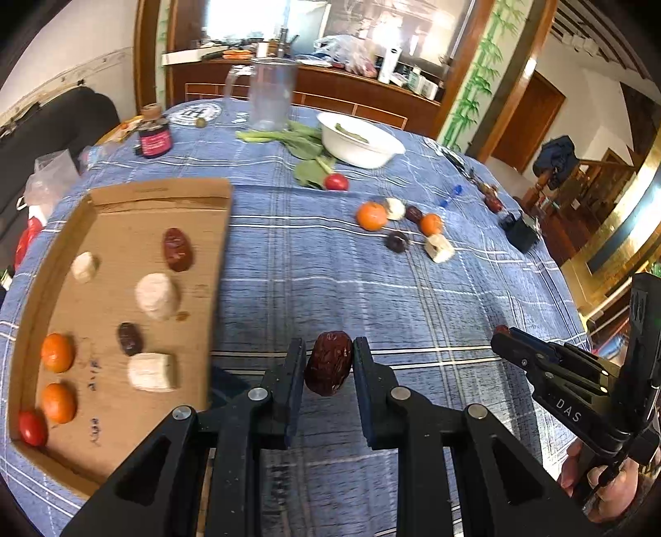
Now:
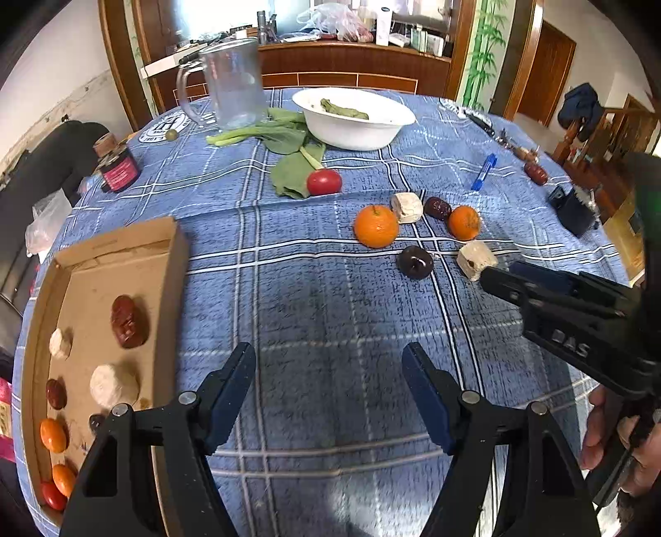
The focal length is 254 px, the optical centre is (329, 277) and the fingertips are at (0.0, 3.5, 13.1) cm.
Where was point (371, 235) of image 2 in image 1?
[369, 220]
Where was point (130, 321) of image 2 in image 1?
[184, 247]
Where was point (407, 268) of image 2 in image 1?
[391, 244]
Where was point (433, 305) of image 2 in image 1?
[408, 271]
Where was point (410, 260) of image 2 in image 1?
[395, 238]
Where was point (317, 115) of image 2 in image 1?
[334, 135]
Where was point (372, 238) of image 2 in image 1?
[370, 222]
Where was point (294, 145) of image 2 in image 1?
[311, 154]
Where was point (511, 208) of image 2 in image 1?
[467, 223]
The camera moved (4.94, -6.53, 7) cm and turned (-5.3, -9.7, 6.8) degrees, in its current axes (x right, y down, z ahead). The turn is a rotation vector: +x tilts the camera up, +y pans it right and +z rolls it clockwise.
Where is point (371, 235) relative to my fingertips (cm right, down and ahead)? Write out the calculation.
In image 1: (369, 220)
Lens distortion: small
Corrected for the turn = (369, 220) rotated by (5.3, 9.7, -6.8) degrees = (407, 184)
Disparity in y = 184 - 235 = -51 px
Pixels from centre = 184 - 277 = -93 px
Depth = (focal length × move down - pixels from centre × move ahead) / disparity = (254 × (-6.53) - (-93) × 7) / (-51) = (-1658.62 - (-651)) / (-51) = -1007.62 / (-51) = 19.8 cm
Right of the camera = (x - centre x) × depth / focal length = (371 - 329) × 19.8 / 254 = 3.3 cm
Down from the camera = (y - centre y) × depth / focal length = (235 - 277) × 19.8 / 254 = -3.3 cm
Offset = (right, down, depth) - fingertips = (3.3, -3.3, 19.8) - (0.0, 3.5, 13.1) = (3.3, -6.8, 6.7) cm
Would the fingertips close on that exact spot? no
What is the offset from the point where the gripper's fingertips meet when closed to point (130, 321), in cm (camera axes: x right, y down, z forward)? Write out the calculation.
In image 1: (184, 247)
Lens distortion: too large to triangulate
Depth by eye ≈ 14.3 cm
Right of the camera ≈ -14.6 cm
Down from the camera ≈ 3.2 cm
Offset = (right, down, depth) - fingertips = (-14.6, 3.2, 14.3) - (0.0, 3.5, 13.1) = (-14.6, -0.3, 1.2) cm
Would the fingertips close on that exact spot? no
